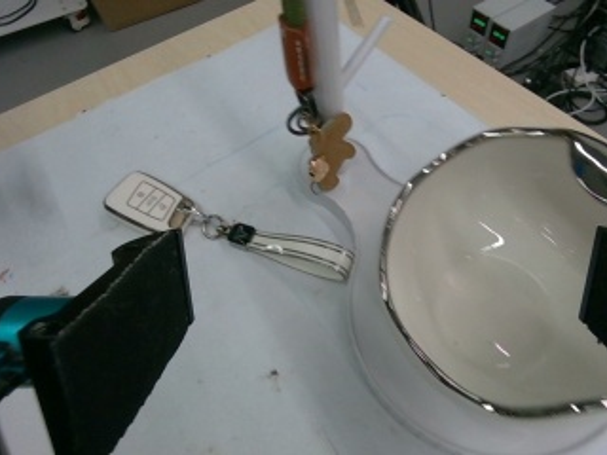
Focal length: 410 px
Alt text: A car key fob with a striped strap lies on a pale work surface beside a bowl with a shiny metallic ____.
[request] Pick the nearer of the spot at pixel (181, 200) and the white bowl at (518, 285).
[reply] The white bowl at (518, 285)
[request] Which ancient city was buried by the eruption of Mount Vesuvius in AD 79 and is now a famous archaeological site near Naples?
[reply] The city was Pompeii.
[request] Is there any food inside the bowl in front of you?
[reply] No, the bowl is empty.
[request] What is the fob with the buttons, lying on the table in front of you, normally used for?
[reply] Locking and unlocking a car
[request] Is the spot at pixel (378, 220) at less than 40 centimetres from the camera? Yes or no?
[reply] Yes
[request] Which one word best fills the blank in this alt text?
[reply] Rim
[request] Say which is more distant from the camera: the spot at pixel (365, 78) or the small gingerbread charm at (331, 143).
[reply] The spot at pixel (365, 78)
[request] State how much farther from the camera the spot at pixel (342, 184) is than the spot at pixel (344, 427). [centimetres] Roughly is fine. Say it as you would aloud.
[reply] Seven centimetres
